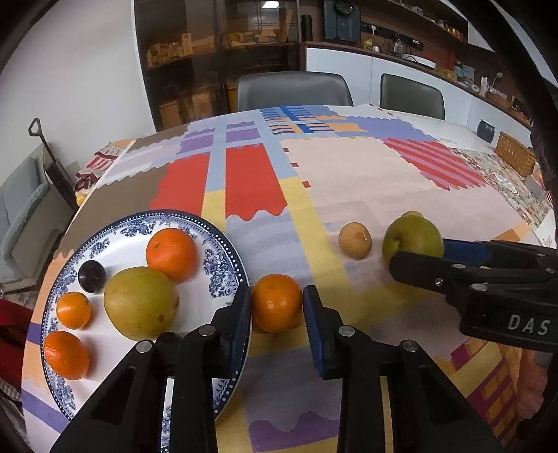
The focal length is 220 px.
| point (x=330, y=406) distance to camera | 0.09 metres |
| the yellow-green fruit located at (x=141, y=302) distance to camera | 0.09 metres |
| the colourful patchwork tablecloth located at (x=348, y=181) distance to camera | 0.23 metres |
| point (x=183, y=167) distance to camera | 0.29 metres |
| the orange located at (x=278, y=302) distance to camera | 0.11 metres |
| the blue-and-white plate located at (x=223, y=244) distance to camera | 0.16 metres |
